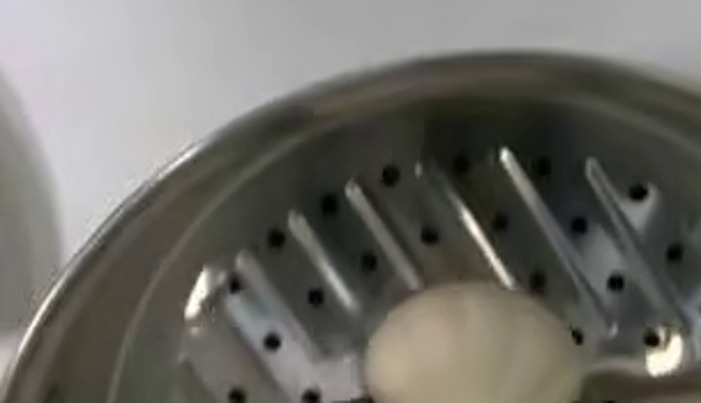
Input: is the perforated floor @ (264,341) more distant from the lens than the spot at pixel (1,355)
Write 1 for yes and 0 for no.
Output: 1
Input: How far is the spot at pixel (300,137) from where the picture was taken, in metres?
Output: 0.246
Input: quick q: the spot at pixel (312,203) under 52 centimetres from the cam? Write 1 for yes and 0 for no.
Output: 1
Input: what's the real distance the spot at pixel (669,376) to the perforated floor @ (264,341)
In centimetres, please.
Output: 14.8
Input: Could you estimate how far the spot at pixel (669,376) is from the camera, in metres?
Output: 0.261
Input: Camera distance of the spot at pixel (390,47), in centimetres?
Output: 40.3
